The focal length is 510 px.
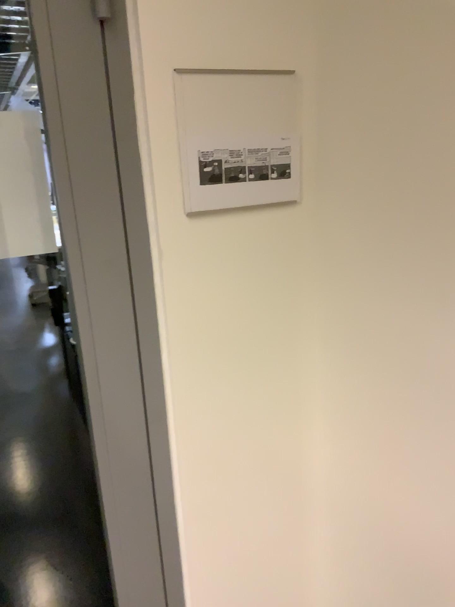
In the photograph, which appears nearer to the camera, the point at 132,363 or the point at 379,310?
the point at 379,310

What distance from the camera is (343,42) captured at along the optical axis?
2.57 ft

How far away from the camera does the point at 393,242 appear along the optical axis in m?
0.76

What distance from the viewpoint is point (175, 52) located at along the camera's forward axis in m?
0.76

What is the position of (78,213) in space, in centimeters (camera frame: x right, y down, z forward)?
(-23, -13, 77)

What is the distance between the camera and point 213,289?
0.88m

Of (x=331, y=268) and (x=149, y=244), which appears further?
(x=331, y=268)

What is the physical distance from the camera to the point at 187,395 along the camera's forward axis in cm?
90

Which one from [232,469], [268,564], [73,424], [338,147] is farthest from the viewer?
[73,424]

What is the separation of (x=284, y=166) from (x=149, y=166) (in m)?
0.24

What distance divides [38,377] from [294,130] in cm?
344

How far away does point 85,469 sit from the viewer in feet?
8.63

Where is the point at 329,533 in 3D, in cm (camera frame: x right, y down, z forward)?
(22, 50, 107)

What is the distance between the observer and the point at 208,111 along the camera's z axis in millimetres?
797

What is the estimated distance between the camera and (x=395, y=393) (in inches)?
31.9

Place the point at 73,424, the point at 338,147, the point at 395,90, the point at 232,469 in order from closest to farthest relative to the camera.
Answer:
the point at 395,90
the point at 338,147
the point at 232,469
the point at 73,424

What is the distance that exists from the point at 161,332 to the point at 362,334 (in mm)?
342

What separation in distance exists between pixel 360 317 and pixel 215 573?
1.99 ft

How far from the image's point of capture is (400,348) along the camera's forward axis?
78 centimetres

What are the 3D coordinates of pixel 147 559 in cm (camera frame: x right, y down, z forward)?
(-15, 50, 97)

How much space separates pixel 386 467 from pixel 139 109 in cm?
71

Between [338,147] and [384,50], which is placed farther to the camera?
[338,147]

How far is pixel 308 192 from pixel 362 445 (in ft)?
1.53
